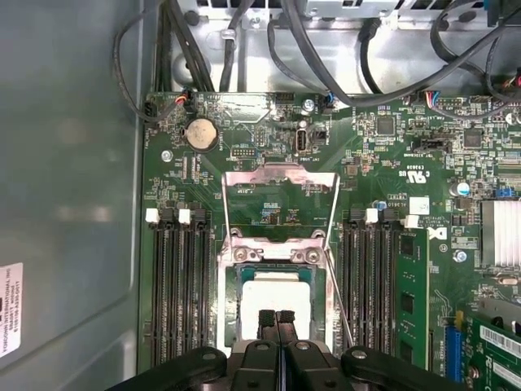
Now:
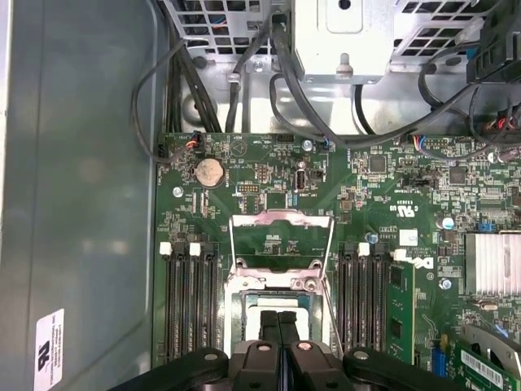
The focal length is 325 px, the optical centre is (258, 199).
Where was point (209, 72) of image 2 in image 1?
[202, 29]
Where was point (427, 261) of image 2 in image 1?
[440, 231]
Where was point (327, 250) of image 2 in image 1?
[331, 219]
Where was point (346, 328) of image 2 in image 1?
[351, 305]
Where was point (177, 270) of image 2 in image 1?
[166, 240]
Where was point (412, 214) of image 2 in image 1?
[423, 180]
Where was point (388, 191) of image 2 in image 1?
[397, 155]
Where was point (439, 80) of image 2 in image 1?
[452, 37]
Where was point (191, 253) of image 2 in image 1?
[181, 221]
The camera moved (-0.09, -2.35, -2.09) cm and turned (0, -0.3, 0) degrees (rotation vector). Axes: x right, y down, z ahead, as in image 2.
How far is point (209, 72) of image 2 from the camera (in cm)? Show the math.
In image 1: (202, 29)
Lens distortion: small
With the camera's turn undone = (202, 29) rotated by (0, 0.3, 0) degrees = (204, 29)
Disparity in y = 29 - 72 = -43 px
Pixels from centre = 29 - 199 = -170 px
Depth = (focal length · move down - pixels from centre · move ahead) / disparity = (325 · (-2.35) - (-170) · (-2.09)) / (-43) = (-763.75 - 355.3) / (-43) = -1119.05 / (-43) = 26.0 cm
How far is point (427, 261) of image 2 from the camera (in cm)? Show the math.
In image 1: (440, 231)
Lens distortion: small
With the camera's turn undone = (440, 231) rotated by (0, 0.3, 0) degrees = (442, 231)
Disparity in y = 231 - 261 = -30 px
Pixels from centre = 231 - 199 = 32 px
Depth = (focal length · move down - pixels from centre · move ahead) / disparity = (325 · (-2.35) - 32 · (-2.09)) / (-30) = (-763.75 - (-66.88)) / (-30) = -696.87 / (-30) = 23.2 cm
